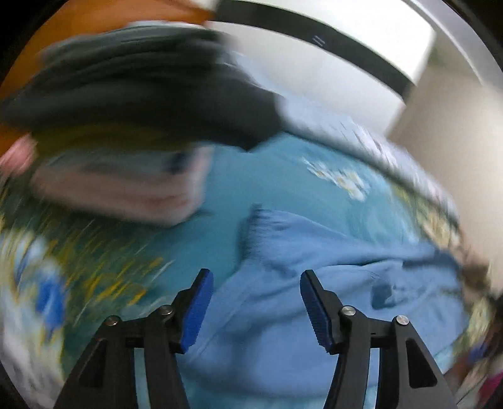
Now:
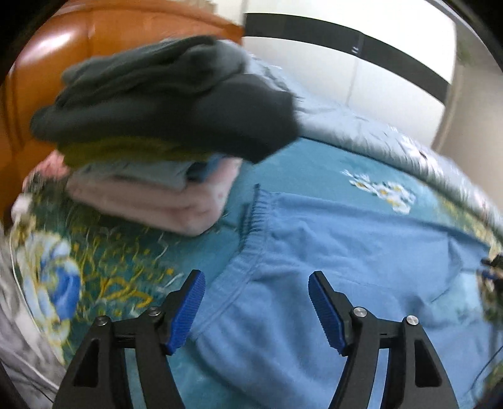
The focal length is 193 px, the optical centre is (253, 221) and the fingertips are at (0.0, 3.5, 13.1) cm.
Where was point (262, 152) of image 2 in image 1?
[249, 144]
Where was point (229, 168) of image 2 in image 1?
[205, 157]
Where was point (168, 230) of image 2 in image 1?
[146, 219]
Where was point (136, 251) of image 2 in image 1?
[116, 245]
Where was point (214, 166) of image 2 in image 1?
[193, 155]
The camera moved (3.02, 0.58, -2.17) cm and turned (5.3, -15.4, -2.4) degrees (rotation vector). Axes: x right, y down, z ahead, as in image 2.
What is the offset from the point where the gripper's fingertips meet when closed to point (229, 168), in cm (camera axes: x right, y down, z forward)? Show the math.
In image 1: (205, 157)
Lens distortion: too large to triangulate
Depth by eye ≈ 29.1 cm
Right of the camera ≈ -3.9 cm
Down from the camera ≈ -8.2 cm
From the fingertips = (right, down, depth) − fingertips = (-3.9, -8.2, 29.1) − (0.0, 3.5, 13.1) = (-3.9, -11.7, 16.0) cm
Would the fingertips close on that exact spot? no
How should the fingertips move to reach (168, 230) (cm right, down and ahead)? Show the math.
In image 1: (146, 219)
Lens distortion: too large to triangulate
Depth by eye ≈ 24.3 cm
Right of the camera ≈ -11.5 cm
Down from the camera ≈ 1.2 cm
From the fingertips = (right, down, depth) − fingertips = (-11.5, 1.2, 24.3) − (0.0, 3.5, 13.1) = (-11.5, -2.3, 11.2) cm
Would the fingertips close on that exact spot? no
